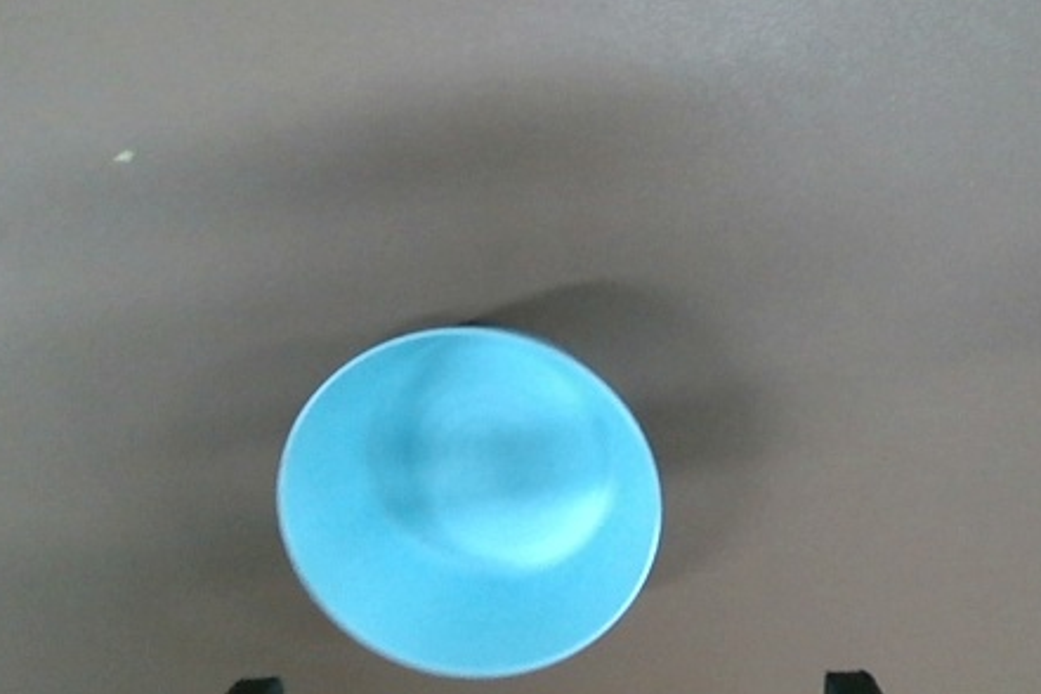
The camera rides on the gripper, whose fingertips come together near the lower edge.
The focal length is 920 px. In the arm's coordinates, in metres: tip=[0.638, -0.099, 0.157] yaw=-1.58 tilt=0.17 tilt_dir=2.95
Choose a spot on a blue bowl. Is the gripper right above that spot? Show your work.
Blue bowl: at (473, 508)
Spot straight below the gripper: (594, 406)
Error right in the image ≈ -0.046 m
Error up in the image ≈ -0.040 m
Image right, in the arm's axes = (cos(yaw), sin(yaw)) = (cos(-1.58), sin(-1.58)) = (-0.009, -1.000)
Image up, in the arm's axes = (-sin(yaw), cos(yaw)) = (1.000, -0.009)
Move = error right × image right + error up × image up = -0.046 × (-0.009, -1.000) + (-0.040) × (1.000, -0.009) = (-0.040, 0.046) m
Goal = tip + move = (0.638, -0.099) + (-0.040, 0.046) = (0.598, -0.053) m
Length of the move = √((-0.040)² + 0.046²) = 0.061 m
Lined up (within 0.02 m)? 0.061 ≥ 0.02, so no
